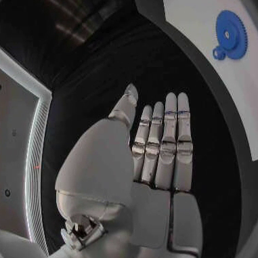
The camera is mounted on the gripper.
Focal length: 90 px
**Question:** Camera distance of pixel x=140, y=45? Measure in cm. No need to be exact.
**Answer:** about 77 centimetres

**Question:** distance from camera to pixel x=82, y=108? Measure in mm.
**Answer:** about 820 millimetres

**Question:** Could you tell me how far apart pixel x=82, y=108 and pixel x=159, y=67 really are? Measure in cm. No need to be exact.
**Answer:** about 75 centimetres

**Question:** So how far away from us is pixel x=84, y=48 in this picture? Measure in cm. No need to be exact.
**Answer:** about 91 centimetres

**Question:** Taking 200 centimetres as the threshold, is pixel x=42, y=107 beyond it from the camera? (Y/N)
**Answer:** N

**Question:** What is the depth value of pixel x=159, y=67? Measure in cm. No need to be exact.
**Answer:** about 66 centimetres

